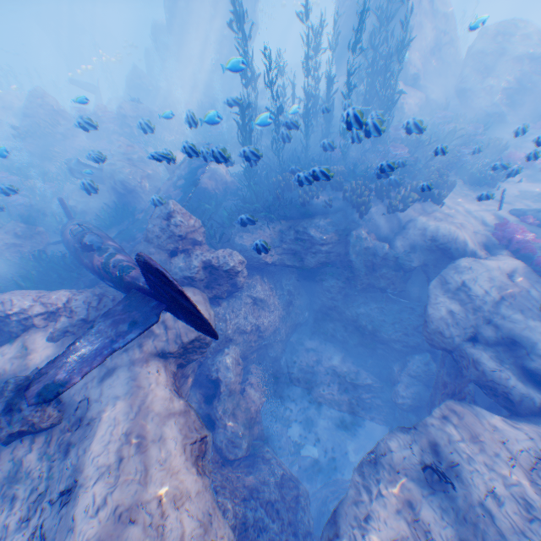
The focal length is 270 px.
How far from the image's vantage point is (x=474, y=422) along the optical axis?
5.87 meters

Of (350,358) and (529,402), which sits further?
(350,358)

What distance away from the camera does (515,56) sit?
1705 centimetres

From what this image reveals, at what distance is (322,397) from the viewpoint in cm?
1227

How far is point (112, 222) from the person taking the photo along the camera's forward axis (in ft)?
41.1

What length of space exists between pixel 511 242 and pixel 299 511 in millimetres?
10822

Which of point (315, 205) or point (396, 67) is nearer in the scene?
point (315, 205)

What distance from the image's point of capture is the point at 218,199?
1337 centimetres

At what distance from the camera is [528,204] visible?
37.0 ft

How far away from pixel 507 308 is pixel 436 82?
66.3ft

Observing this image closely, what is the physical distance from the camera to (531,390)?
6.56 m

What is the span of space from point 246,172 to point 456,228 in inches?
346

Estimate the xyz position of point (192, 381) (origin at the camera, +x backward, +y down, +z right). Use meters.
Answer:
(-8.20, 3.37, -2.37)

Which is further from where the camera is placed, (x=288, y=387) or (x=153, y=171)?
(x=288, y=387)

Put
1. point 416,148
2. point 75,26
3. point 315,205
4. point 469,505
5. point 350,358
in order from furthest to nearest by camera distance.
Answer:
point 75,26 > point 416,148 > point 350,358 > point 315,205 > point 469,505

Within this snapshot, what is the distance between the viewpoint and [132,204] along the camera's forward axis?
45.7ft

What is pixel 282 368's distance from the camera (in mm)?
14469

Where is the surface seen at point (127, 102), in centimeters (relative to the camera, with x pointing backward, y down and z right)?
(-2006, -1245, -1063)

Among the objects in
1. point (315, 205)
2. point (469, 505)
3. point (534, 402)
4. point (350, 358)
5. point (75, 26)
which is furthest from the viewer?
point (75, 26)

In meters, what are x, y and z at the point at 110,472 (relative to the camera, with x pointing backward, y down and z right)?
(-4.43, 3.32, -2.63)

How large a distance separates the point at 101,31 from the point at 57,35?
24.3 feet

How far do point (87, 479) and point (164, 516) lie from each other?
4.57 ft

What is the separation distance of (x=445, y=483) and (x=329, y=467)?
1327 centimetres
